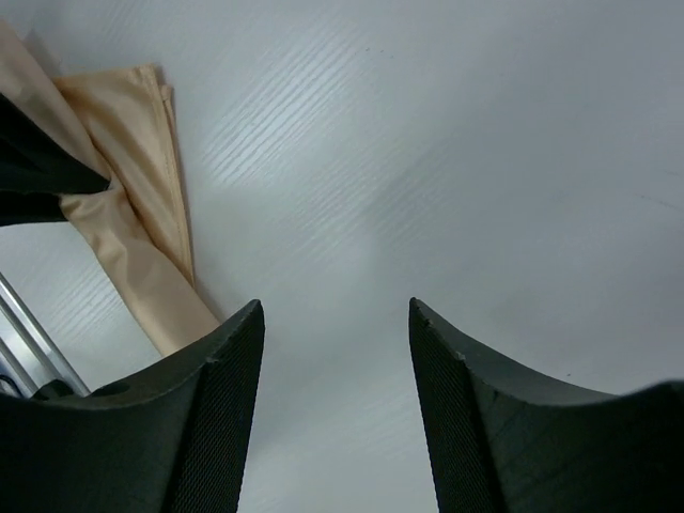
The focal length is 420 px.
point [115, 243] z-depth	262 millimetres
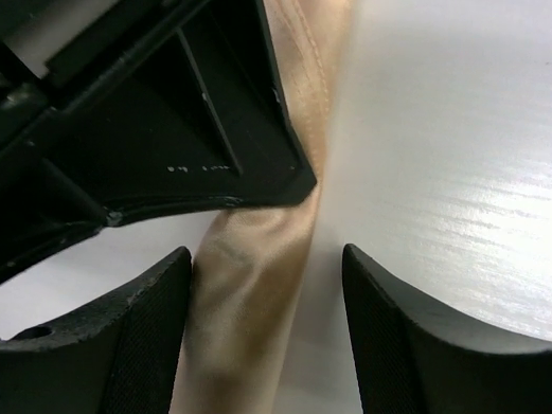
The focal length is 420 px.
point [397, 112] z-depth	155 millimetres
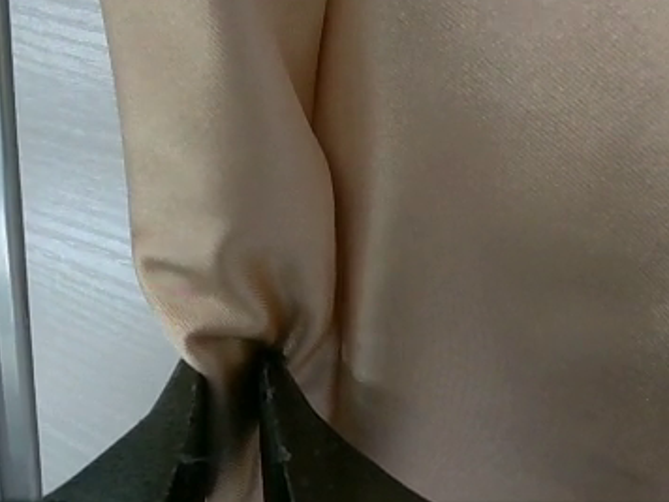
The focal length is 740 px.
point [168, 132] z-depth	118 millimetres
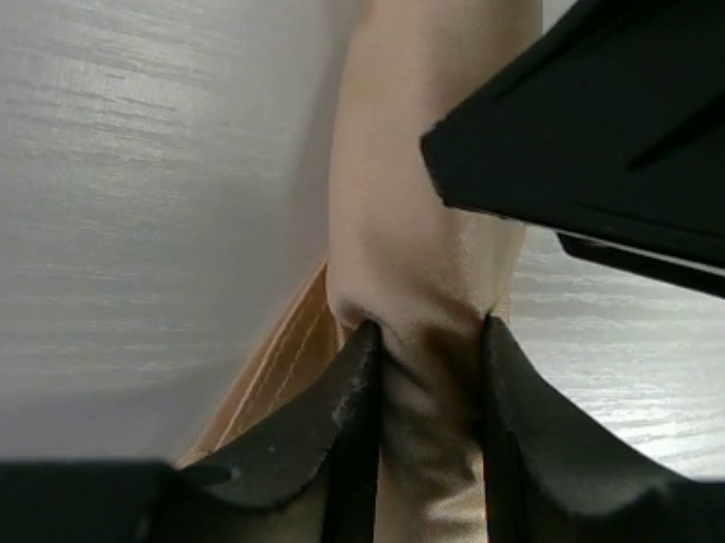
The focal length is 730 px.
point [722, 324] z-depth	216 millimetres
